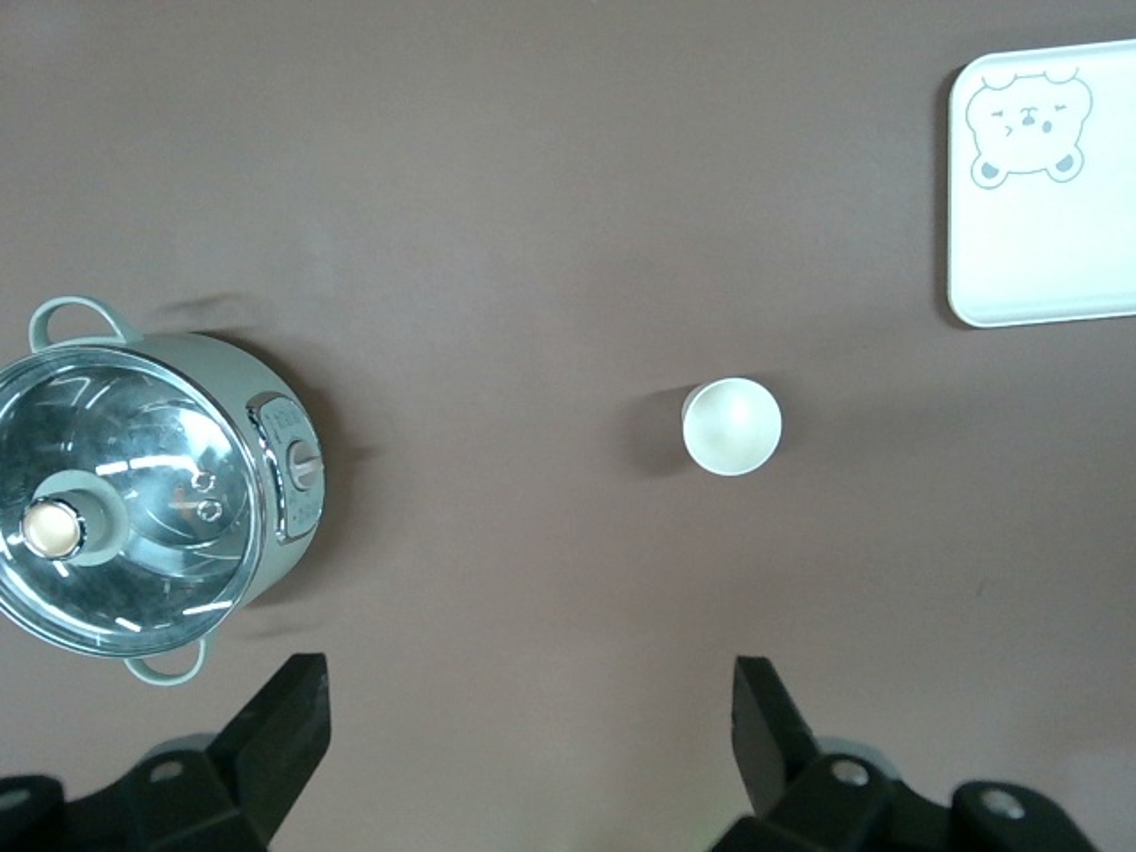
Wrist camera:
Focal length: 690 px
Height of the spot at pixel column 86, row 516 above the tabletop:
18 centimetres
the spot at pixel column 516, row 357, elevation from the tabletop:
0 centimetres
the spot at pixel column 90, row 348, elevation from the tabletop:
14 centimetres
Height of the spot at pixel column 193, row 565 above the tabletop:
13 centimetres
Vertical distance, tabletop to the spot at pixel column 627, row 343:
0 centimetres
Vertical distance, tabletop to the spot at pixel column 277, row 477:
11 centimetres
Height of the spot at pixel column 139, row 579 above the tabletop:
13 centimetres
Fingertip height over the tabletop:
47 centimetres
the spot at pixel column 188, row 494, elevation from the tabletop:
13 centimetres
